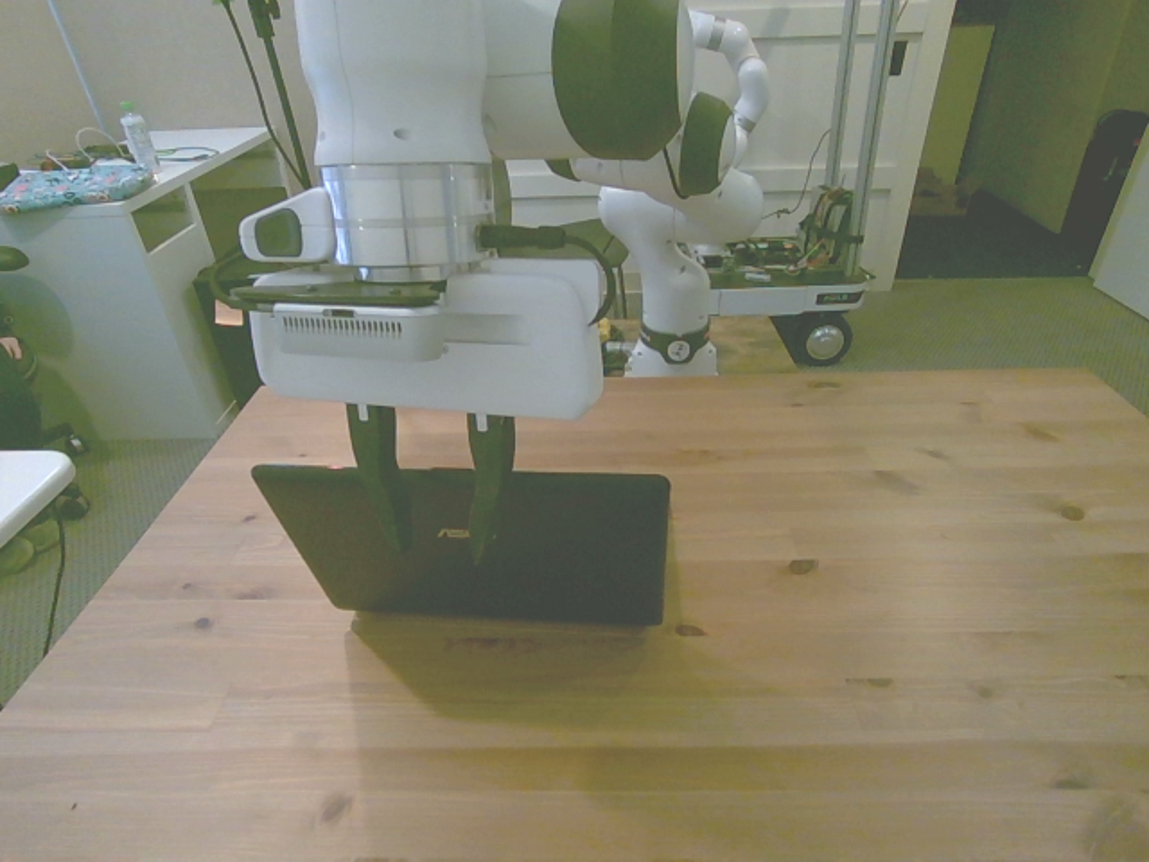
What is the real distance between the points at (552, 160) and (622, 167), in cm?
8.0
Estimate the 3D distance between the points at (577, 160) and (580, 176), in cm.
2.4
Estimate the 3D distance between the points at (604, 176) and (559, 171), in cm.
5.2
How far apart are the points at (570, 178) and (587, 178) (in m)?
0.022
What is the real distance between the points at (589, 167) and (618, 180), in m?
0.034
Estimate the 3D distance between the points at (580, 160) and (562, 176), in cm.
3.9
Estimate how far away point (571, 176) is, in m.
0.783
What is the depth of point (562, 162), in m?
0.763
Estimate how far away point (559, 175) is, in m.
0.787
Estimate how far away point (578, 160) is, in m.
0.755
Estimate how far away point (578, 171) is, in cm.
76.9
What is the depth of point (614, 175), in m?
0.755
